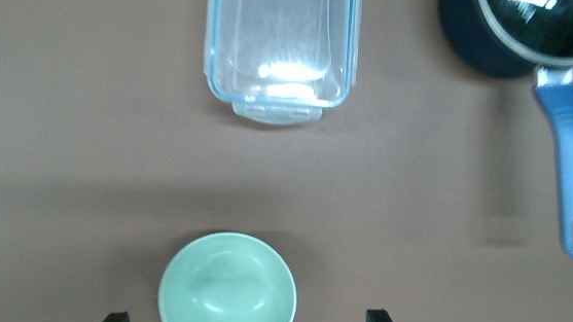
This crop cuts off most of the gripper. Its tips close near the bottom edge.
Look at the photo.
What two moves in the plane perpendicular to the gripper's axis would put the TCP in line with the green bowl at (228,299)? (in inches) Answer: Go 1.5 inches left and 4.4 inches down.
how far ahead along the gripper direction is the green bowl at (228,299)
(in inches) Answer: 10.4 inches ahead.
